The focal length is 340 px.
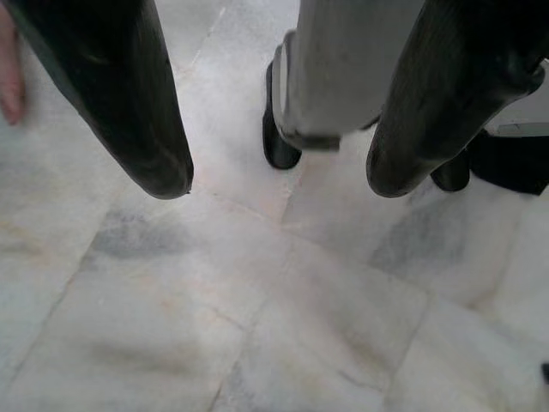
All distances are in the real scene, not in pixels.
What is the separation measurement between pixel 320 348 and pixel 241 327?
144 millimetres

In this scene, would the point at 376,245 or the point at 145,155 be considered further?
the point at 376,245

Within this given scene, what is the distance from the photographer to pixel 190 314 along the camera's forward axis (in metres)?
0.579

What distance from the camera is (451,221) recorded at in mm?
620

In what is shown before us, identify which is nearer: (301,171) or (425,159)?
(425,159)

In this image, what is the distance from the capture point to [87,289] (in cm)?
56.3

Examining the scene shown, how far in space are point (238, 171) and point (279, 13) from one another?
0.283m

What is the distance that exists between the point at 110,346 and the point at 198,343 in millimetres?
145

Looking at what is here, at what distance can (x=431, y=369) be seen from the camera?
0.616 metres

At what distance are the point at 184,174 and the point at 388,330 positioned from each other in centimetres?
60.6

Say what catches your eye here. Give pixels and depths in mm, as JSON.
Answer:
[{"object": "floor", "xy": [215, 326], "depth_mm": 583}]

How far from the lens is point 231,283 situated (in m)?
0.586

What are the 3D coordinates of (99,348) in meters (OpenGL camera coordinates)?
(-0.291, -0.227, -0.563)

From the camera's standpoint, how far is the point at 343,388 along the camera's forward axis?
1.975ft

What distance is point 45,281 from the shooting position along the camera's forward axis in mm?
558

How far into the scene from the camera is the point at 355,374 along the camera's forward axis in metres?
0.604

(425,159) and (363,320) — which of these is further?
(363,320)

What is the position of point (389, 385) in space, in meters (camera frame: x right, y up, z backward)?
(0.204, -0.312, -0.609)
